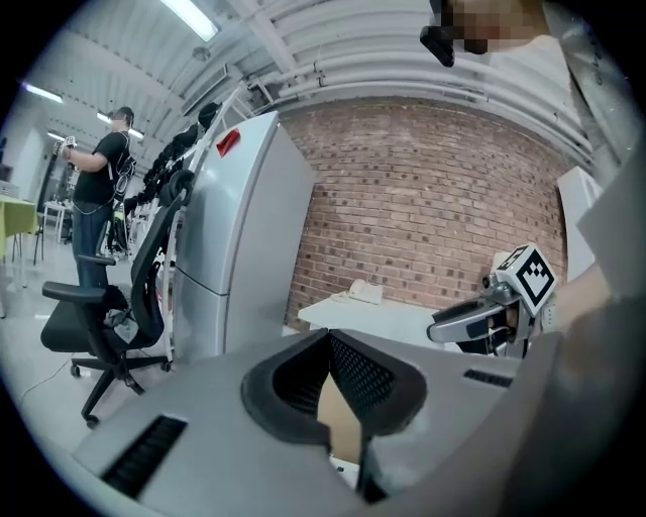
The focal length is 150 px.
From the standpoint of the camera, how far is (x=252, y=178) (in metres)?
0.53

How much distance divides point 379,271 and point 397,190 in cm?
54.1

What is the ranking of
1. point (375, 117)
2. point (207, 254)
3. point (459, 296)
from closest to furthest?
point (207, 254)
point (459, 296)
point (375, 117)

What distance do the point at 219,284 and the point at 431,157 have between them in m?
1.43

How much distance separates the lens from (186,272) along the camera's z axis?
0.59 m

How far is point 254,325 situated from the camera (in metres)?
0.71

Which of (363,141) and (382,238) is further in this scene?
(363,141)

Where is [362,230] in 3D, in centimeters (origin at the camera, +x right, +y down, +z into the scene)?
(23.1, -16.5, 94.8)

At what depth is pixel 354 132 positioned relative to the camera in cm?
103.7

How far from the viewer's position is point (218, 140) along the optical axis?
64.4cm

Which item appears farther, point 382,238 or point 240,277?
point 382,238

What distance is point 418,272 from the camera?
81.7 cm

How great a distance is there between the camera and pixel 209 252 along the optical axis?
0.53m

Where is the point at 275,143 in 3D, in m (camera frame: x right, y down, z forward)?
(-0.237, -0.520, 0.589)

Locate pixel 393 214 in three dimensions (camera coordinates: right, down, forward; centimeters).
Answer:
(41.9, -26.5, 89.7)

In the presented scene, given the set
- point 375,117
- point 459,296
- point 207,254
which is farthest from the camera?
point 375,117

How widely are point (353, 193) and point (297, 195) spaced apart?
0.39 metres

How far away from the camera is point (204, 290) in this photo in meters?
0.52

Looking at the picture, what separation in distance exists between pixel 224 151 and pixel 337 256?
2.855 ft

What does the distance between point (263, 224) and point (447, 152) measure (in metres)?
1.31

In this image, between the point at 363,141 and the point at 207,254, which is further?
the point at 363,141

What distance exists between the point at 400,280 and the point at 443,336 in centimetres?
75.4

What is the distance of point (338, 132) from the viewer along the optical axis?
1.08 m
